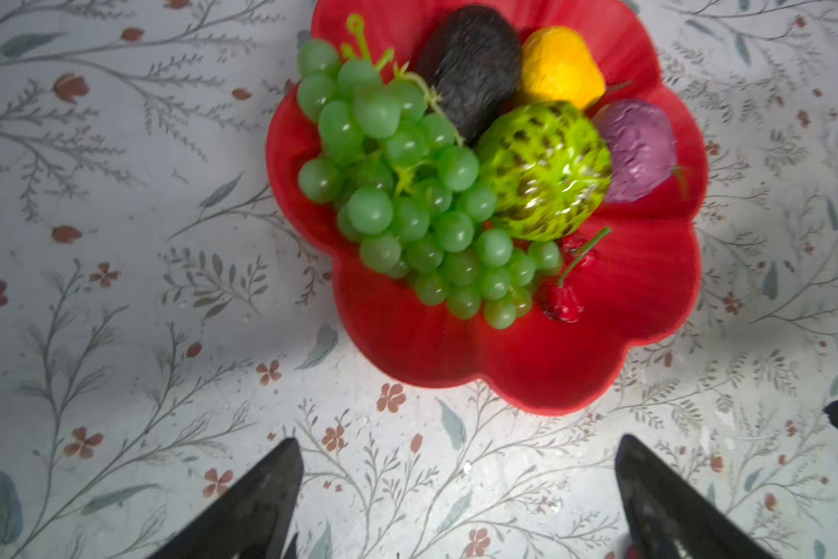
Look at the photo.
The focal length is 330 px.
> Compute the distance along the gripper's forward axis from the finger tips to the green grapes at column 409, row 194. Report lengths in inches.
3.6 inches
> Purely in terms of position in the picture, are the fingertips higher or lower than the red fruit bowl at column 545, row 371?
lower
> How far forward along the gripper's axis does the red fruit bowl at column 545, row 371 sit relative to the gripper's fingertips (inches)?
3.0 inches
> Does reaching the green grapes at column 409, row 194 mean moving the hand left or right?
left
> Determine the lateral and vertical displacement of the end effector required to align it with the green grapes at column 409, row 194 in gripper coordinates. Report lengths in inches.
left: 0.8 inches / up: 1.9 inches
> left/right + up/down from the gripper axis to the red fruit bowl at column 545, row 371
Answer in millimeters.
right: 50 millimeters / down: 40 millimeters
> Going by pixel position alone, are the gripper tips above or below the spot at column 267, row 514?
above
